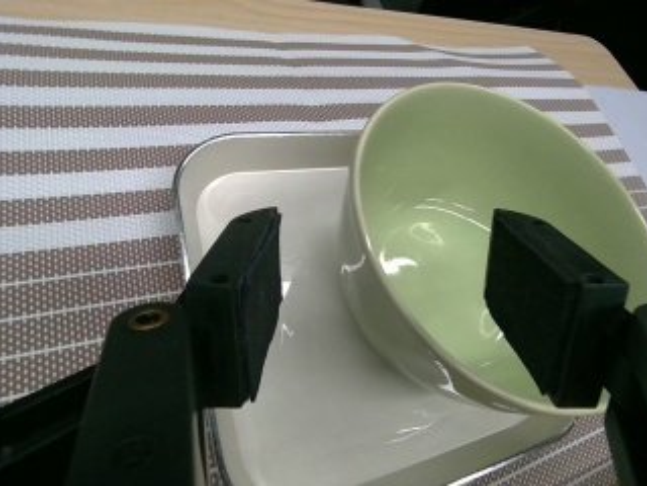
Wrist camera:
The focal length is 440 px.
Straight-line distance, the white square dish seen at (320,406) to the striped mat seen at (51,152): 0.145 m.
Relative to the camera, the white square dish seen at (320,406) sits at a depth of 0.159 m.
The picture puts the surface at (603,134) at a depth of 0.296 m.
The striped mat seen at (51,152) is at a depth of 0.183 m.
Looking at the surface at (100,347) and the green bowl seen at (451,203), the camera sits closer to the surface at (100,347).
